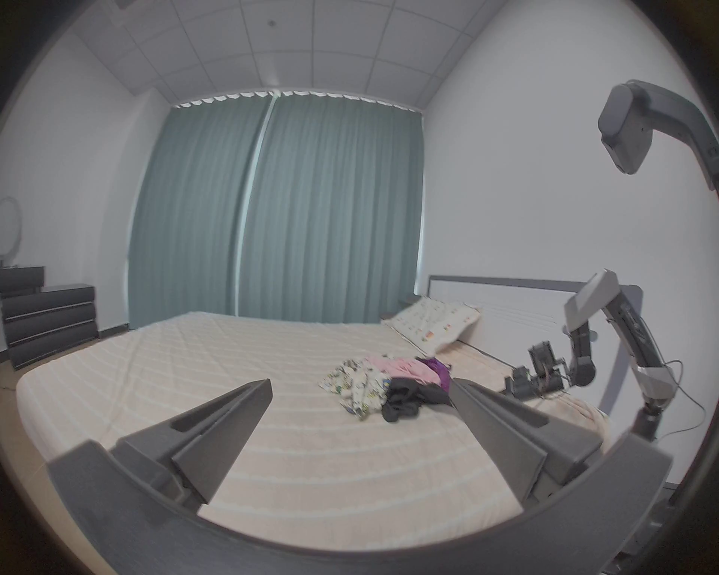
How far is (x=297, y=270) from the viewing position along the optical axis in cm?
177.5

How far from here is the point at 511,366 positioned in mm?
757

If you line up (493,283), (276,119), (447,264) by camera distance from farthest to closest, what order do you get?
(276,119) > (447,264) > (493,283)

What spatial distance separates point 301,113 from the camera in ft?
5.403

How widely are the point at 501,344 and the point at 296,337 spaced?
114.6 centimetres

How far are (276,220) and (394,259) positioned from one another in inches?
47.84

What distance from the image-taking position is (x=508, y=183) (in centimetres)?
84.1

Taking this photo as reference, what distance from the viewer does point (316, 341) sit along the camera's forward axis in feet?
3.600

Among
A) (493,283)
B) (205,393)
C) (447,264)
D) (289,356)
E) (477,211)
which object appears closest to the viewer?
(205,393)

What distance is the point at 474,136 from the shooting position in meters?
1.064

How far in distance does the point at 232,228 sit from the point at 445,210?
1.951 metres

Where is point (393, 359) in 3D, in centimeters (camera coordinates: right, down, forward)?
(15.0, 31.2, 80.5)

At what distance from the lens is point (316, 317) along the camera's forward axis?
1.836 meters

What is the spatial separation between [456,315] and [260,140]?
2.389 meters

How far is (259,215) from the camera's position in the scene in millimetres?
1672

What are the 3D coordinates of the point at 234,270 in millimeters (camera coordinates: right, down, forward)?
(-1176, -157, 1650)

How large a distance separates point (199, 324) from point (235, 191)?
1310 mm

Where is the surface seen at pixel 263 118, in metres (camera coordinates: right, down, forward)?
(-1.041, -1.857, 1.573)

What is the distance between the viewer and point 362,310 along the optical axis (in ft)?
6.293

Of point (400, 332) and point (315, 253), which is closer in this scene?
point (400, 332)

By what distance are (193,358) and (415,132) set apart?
2.813m

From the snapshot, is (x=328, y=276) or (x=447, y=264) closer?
(x=447, y=264)

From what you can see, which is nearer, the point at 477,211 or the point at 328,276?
the point at 477,211
